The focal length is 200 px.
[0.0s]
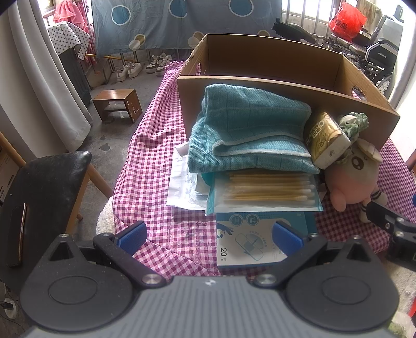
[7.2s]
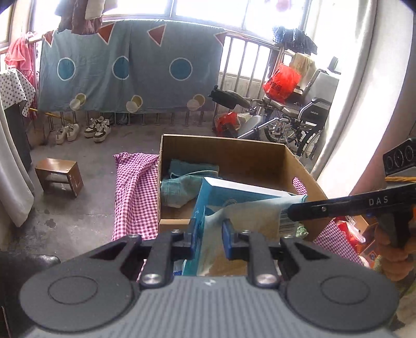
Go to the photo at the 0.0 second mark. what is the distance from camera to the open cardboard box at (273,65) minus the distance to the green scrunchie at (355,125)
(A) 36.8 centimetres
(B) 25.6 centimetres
(B) 25.6 centimetres

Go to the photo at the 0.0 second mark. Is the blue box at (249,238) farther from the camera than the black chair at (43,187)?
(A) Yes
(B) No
(B) No

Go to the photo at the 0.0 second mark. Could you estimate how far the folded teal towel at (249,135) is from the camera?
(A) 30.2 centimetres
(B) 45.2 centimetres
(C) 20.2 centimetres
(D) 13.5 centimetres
(C) 20.2 centimetres

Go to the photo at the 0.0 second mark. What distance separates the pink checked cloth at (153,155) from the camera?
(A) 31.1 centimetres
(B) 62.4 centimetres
(A) 31.1 centimetres

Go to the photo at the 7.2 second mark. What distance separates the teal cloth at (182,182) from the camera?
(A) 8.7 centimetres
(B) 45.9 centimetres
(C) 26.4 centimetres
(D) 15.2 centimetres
(B) 45.9 centimetres

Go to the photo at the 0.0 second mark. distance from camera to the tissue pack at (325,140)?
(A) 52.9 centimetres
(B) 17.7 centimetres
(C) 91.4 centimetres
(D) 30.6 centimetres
(B) 17.7 centimetres

